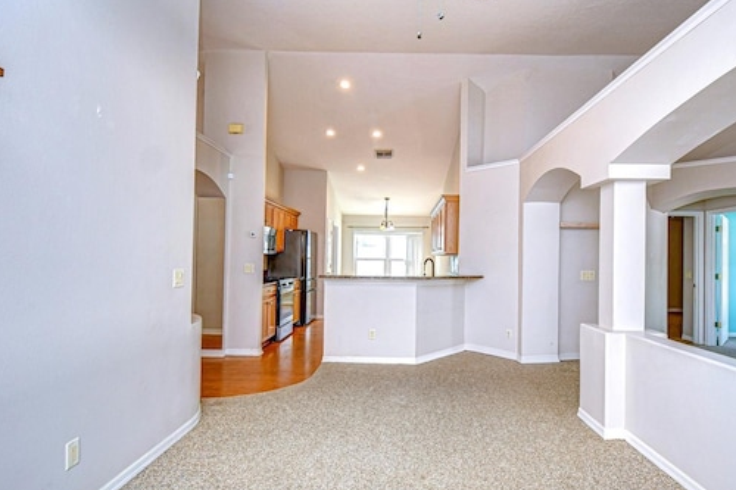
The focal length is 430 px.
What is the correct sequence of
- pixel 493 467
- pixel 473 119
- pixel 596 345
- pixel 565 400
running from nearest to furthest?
pixel 493 467 < pixel 596 345 < pixel 565 400 < pixel 473 119

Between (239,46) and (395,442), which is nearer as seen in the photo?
(395,442)

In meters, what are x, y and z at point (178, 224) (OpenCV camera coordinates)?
(-1.27, -0.14, 2.99)

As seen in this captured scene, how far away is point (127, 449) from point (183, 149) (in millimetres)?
1875

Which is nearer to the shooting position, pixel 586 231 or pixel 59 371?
pixel 59 371

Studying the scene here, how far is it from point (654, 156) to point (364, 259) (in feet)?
31.8

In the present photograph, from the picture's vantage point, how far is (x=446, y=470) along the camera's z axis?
2511 mm

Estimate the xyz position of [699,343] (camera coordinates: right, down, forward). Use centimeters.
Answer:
(509, 151, 636)

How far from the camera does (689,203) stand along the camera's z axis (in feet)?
19.3

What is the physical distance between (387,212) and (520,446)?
9.28m

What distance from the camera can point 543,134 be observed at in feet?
18.4

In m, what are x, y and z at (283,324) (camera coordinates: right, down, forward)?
(-1.26, 1.19, 6.61)

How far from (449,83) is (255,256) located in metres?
3.66

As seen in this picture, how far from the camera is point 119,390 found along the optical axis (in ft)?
7.90

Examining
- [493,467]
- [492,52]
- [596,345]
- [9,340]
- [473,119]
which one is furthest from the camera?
[473,119]

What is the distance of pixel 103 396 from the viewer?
228cm

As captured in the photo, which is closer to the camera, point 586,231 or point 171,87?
point 171,87

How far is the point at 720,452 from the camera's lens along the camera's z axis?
6.78 feet

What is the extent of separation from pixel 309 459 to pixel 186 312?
1307 millimetres

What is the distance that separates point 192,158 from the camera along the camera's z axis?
3147 mm

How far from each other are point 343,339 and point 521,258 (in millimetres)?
2355

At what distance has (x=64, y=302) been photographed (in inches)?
80.3

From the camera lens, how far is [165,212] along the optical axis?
2840 millimetres
